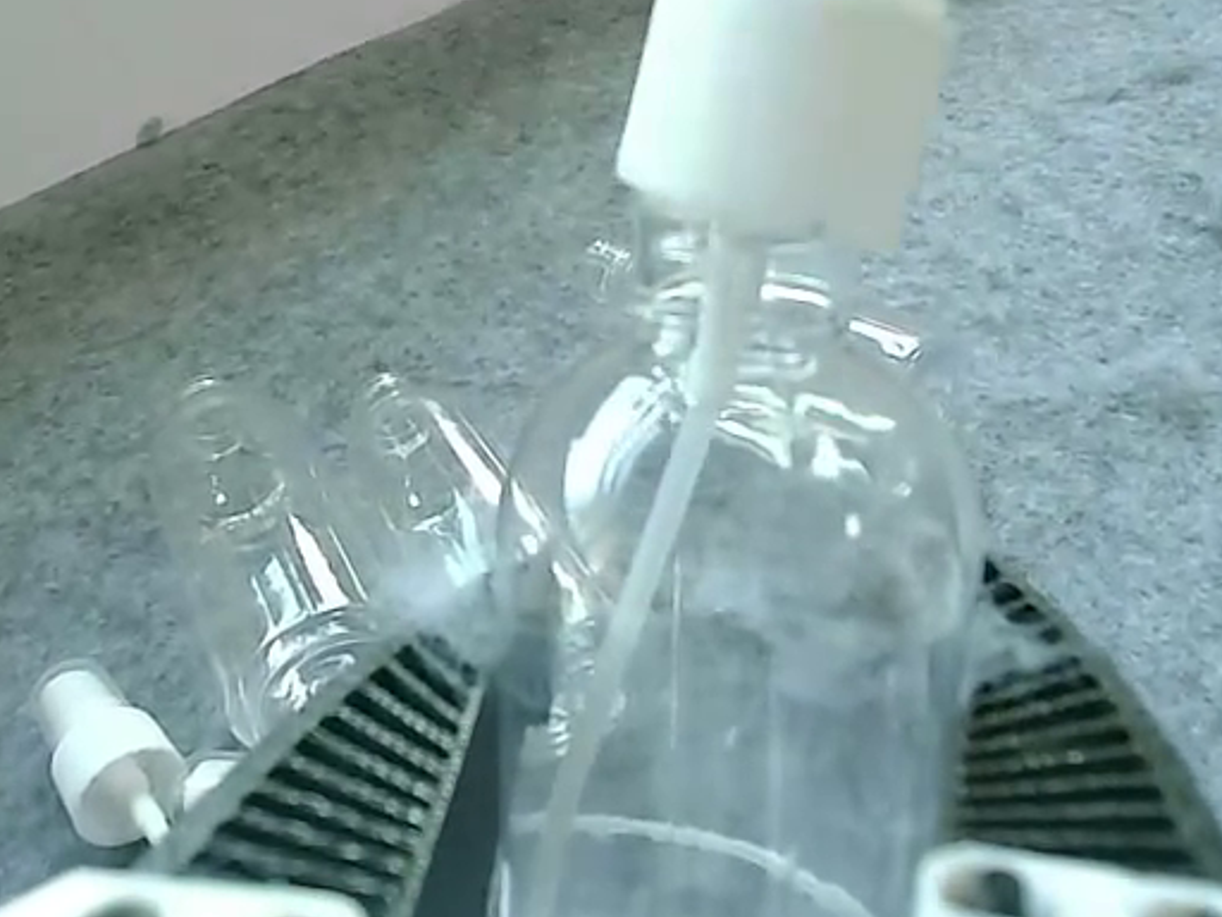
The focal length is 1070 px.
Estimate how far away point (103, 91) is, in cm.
44.4
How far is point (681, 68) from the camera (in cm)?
9.3
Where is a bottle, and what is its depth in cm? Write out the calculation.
Pixel: (278, 557)
Opposite edges: (184, 576), (362, 513)
Apparent span = √((362 - 184)² + (576 - 513)²) = 189 px
Real span ≈ 4.7 cm
Depth = focal length × real span / apparent span = 1070 × 4.7 / 189 = 26.6 cm
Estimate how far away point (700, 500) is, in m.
0.107
